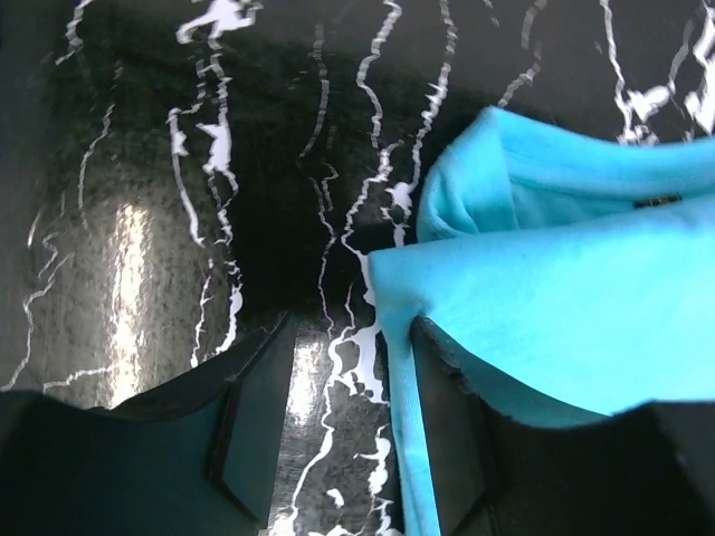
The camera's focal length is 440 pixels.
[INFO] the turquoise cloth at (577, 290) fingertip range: 8.2 centimetres
